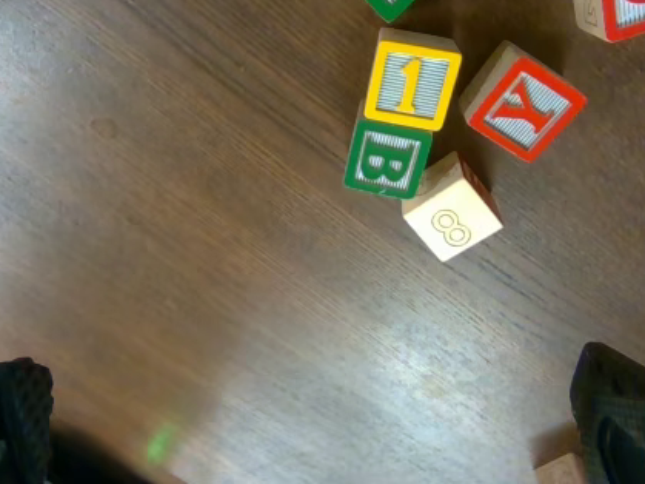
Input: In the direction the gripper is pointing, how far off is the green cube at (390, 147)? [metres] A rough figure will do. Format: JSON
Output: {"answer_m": 0.12}
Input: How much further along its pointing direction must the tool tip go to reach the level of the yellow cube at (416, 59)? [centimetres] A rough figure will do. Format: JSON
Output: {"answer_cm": 11}
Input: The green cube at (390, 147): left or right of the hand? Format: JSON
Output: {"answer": "right"}
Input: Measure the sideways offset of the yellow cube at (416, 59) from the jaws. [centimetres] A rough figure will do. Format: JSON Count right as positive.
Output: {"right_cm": 4}
